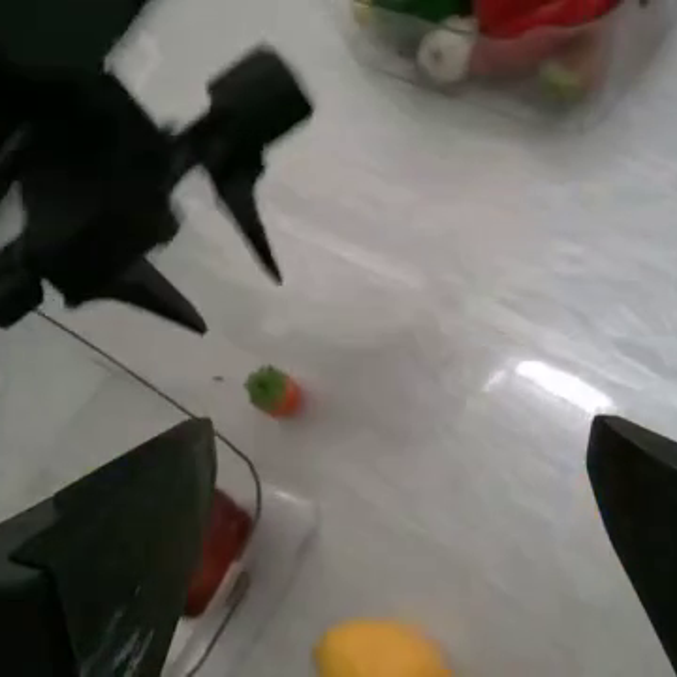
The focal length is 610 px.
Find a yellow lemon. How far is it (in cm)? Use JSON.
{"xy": [365, 647], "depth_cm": 33.2}
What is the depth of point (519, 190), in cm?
44.5
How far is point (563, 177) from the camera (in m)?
0.44
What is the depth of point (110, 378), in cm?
51.6
